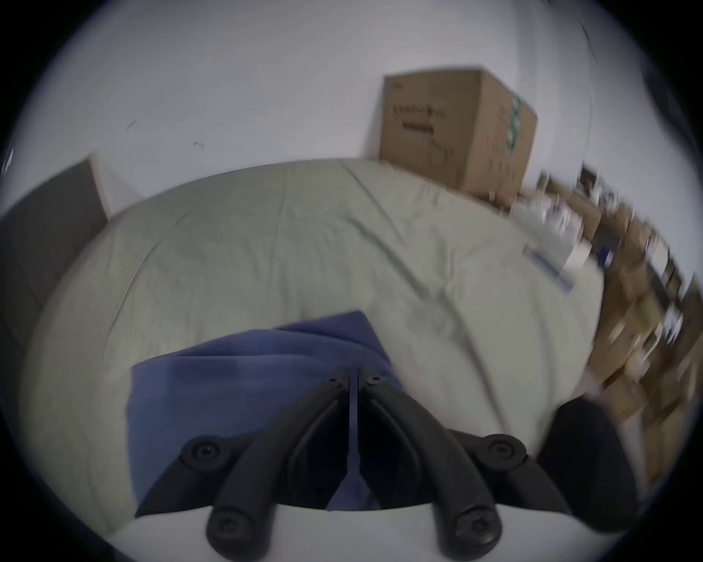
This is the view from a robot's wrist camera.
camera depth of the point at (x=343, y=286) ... 25.4 centimeters
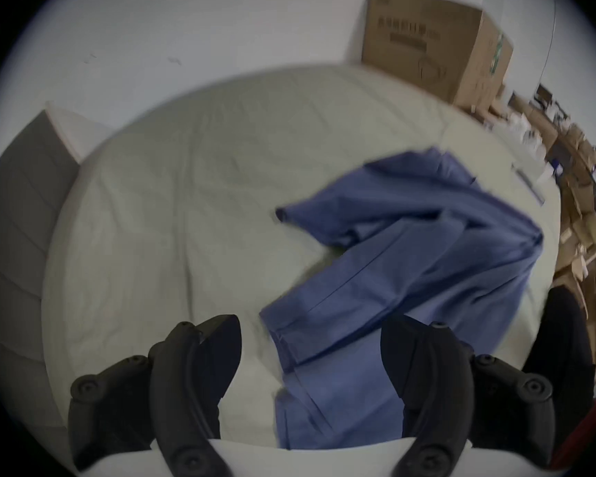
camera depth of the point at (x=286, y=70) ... 60.2 centimeters
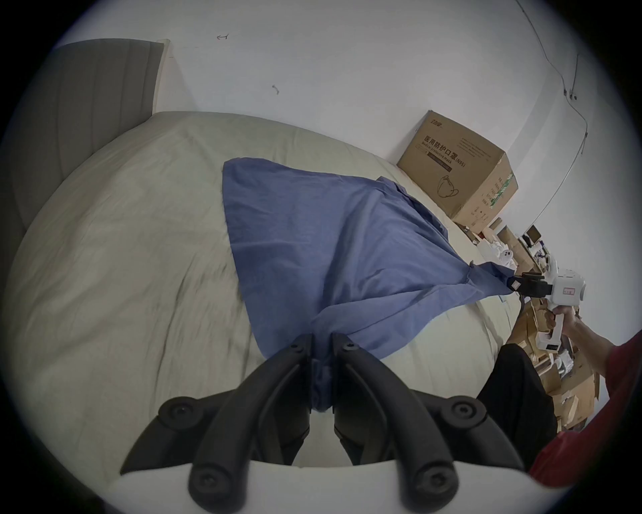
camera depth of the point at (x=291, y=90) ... 67.8 centimeters
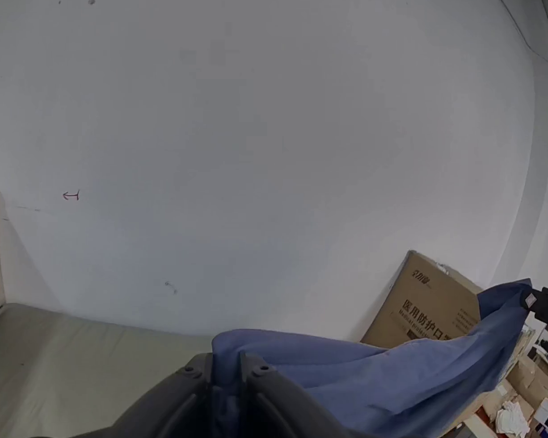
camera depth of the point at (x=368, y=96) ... 75.0 centimeters
